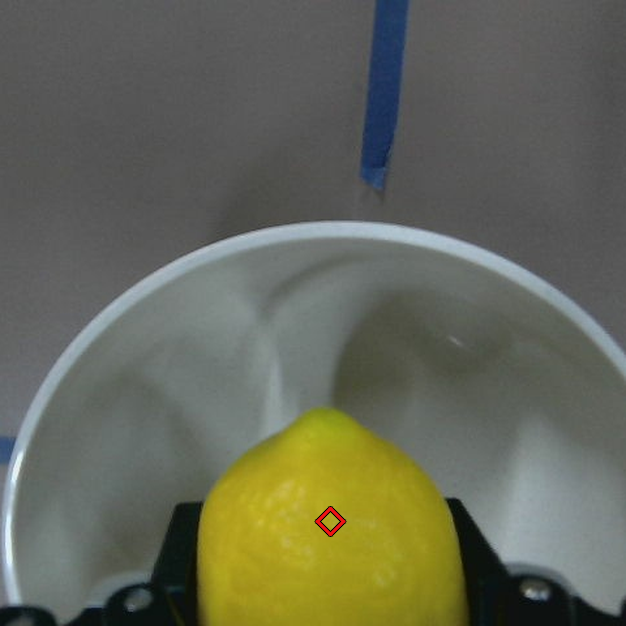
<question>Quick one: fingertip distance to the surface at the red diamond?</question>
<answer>4.4 centimetres</answer>
